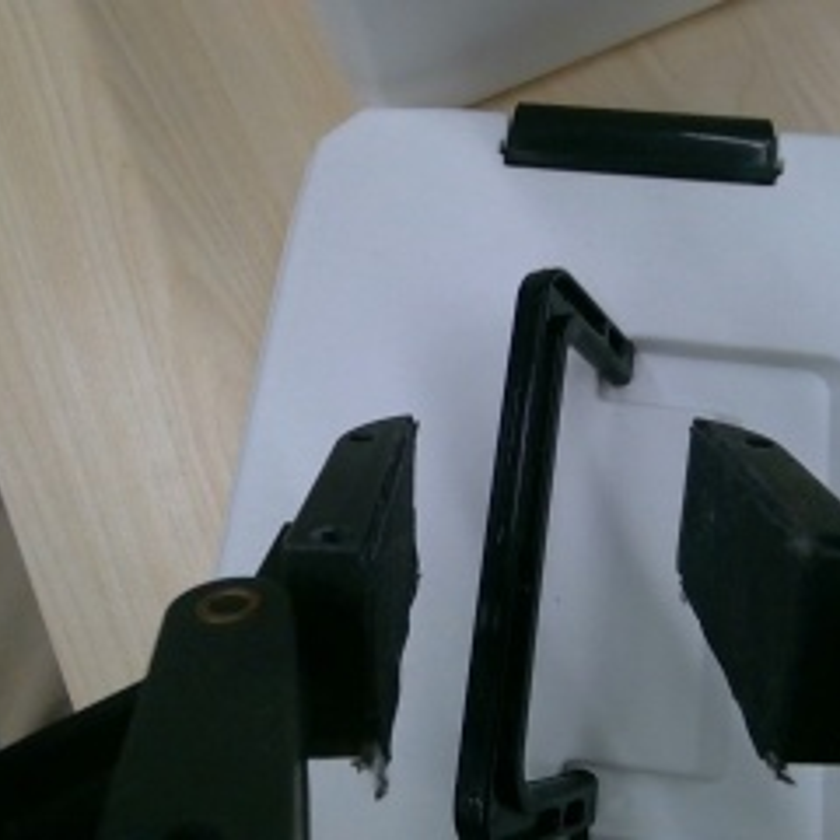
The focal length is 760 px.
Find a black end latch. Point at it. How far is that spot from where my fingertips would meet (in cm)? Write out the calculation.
Where the fingertips would meet: at (535, 464), depth: about 11.2 cm
Black end latch: at (642, 141), depth: about 19.0 cm
Ahead = object depth - fingertip depth = 19.0 - 11.2 = 7.8 cm
Right of the fingertips: about 3.3 cm
Down from the fingertips: about -7.6 cm
Straight-line distance = sqrt(ahead^2 + right^2 + down^2) = sqrt(7.8^2 + 3.3^2 + (-7.6)^2) = 11.4 cm
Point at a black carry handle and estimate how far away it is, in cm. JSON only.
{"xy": [526, 526], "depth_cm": 13.4}
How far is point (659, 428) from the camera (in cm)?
17.6
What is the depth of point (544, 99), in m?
0.231
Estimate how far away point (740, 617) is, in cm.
8.4
